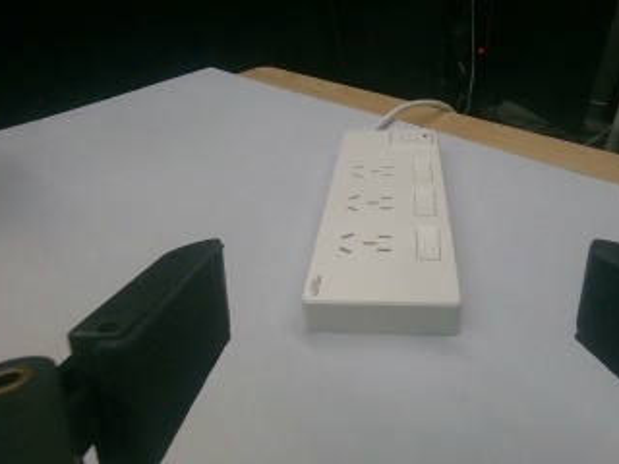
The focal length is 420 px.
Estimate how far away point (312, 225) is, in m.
0.316
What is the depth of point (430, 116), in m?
0.504
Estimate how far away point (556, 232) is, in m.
0.295
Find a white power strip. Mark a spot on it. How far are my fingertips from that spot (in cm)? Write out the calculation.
Where the fingertips would meet: at (388, 256), depth ≈ 11.2 cm
White power strip: at (382, 275), depth ≈ 23.5 cm
Forward = object depth − fingertip depth = 23.5 − 11.2 = 12.3 cm
Right of the fingertips ≈ 0.6 cm
Down from the fingertips ≈ 1.8 cm
Straight-line distance = √(forward² + right² + down²) = √(12.3² + 0.6² + 1.8²) = 12.4 cm
